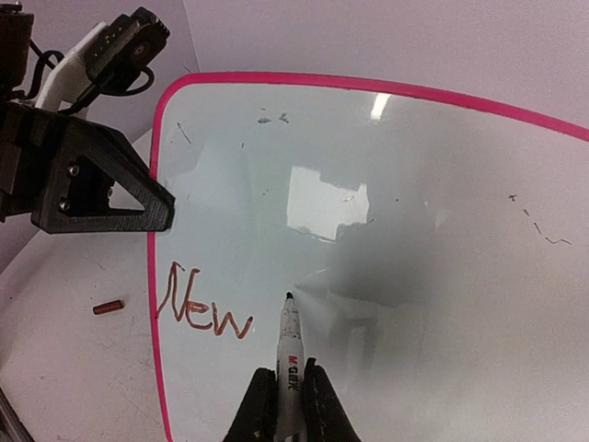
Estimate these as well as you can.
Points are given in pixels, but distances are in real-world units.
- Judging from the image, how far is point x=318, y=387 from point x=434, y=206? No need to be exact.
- 92 millimetres.
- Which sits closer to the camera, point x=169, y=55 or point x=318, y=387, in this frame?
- Point x=318, y=387.
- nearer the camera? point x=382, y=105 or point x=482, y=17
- Point x=382, y=105.
